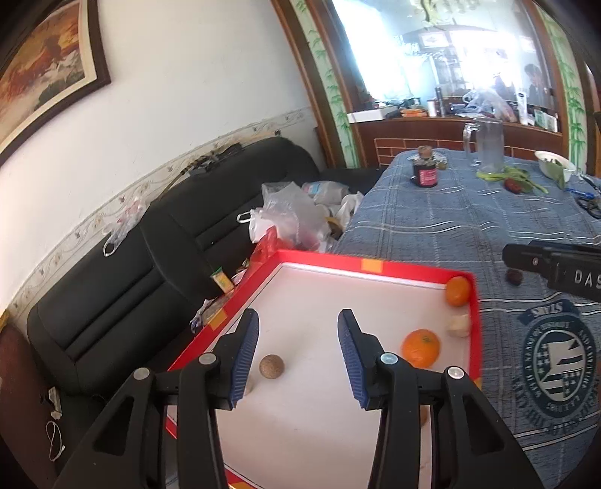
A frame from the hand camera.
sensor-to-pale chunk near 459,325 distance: 170 mm
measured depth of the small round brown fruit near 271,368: 187 mm
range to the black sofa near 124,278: 725 mm
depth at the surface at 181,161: 1038 mm
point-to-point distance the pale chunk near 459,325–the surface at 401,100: 1397 mm
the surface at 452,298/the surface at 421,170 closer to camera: the surface at 452,298
